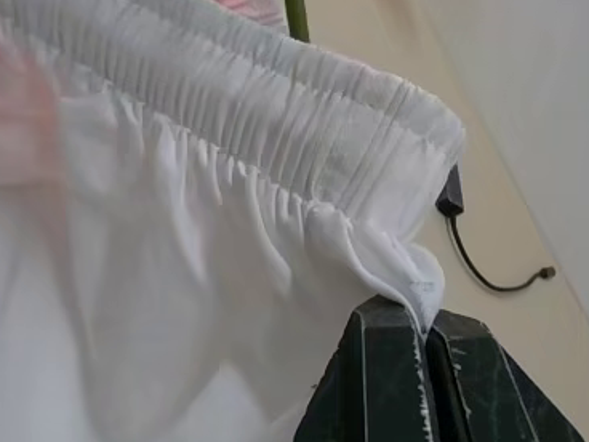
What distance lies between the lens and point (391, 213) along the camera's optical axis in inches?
3.91

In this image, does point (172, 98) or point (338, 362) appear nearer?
point (338, 362)

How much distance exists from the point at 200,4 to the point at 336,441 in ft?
0.274

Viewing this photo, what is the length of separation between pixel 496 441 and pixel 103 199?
100 mm

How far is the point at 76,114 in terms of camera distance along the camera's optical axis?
0.428 feet

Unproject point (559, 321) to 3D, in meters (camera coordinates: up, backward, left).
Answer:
(-0.088, -0.536, -0.236)

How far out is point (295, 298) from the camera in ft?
0.353

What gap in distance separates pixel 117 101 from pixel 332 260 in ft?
0.176

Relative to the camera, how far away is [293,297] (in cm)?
10.8

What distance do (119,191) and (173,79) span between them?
0.028 meters

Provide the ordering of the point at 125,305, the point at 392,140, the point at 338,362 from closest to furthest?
1. the point at 338,362
2. the point at 392,140
3. the point at 125,305

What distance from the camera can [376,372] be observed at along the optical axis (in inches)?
2.59

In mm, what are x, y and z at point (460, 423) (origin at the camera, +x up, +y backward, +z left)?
(-21, -63, -17)

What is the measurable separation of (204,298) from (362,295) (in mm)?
39

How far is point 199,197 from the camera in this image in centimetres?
11.8

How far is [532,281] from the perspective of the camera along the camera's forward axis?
0.541 meters

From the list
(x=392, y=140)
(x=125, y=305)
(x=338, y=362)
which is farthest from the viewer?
(x=125, y=305)

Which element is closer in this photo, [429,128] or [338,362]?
[338,362]

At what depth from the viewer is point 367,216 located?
9.9 cm

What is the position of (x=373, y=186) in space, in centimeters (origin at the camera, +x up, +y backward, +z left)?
(0.5, -10.1, -1.3)

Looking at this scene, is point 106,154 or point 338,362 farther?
point 106,154

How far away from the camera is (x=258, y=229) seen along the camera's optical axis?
10.9 centimetres
